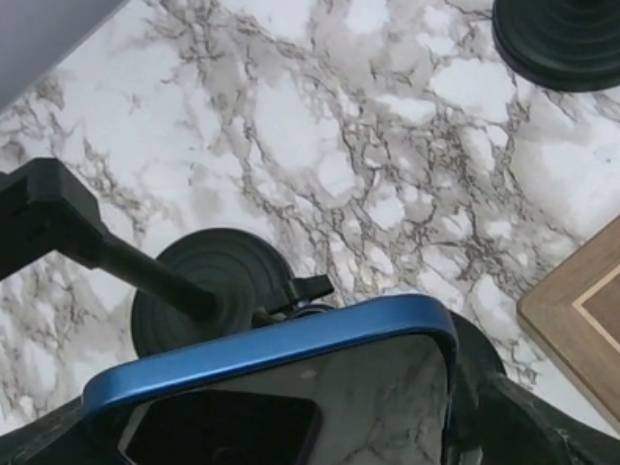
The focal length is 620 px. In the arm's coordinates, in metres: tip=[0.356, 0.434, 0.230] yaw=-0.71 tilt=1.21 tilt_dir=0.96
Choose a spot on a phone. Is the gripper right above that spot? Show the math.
Phone: at (328, 415)
Spot straight below the gripper: (307, 388)
Gap right in the picture ≈ 0.009 m
Gap up in the picture ≈ -0.009 m
Picture right, in the arm's axes = (cos(yaw), sin(yaw)) = (cos(-0.71), sin(-0.71)) = (0.758, -0.652)
Picture up, in the arm's axes = (-sin(yaw), cos(yaw)) = (0.652, 0.758)
Move = gap right × picture right + gap up × picture up = 0.009 × (0.758, -0.652) + (-0.009) × (0.652, 0.758) = (0.001, -0.013) m
Target = tip + move = (0.356, 0.434) + (0.001, -0.013) = (0.357, 0.421) m
Length of the move = √(0.001² + (-0.013)²) = 0.013 m
Lined up (within 0.02 m)? 0.013 < 0.02, so yes
